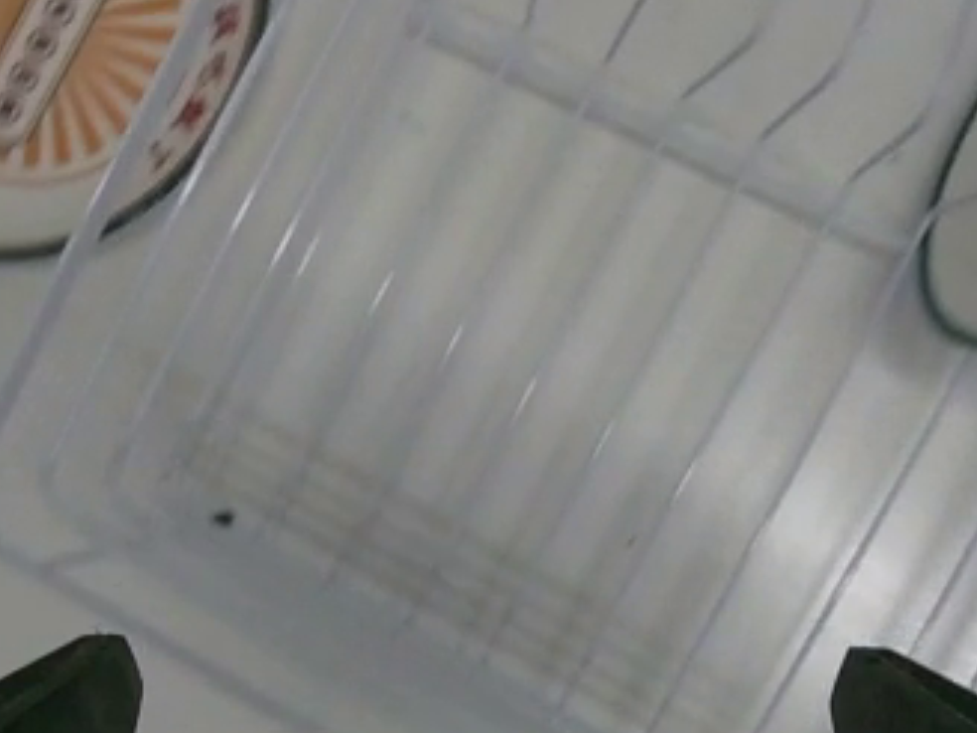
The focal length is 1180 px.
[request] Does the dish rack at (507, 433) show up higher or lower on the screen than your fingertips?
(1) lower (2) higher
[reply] 2
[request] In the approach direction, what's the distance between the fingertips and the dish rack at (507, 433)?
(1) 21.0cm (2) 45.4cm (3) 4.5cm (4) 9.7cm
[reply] 1
